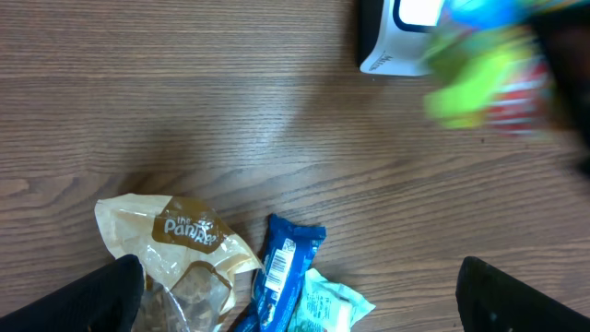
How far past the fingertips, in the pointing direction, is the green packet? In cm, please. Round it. 13 centimeters
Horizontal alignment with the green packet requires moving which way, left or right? Right
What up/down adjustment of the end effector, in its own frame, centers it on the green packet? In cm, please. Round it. 17 centimeters down
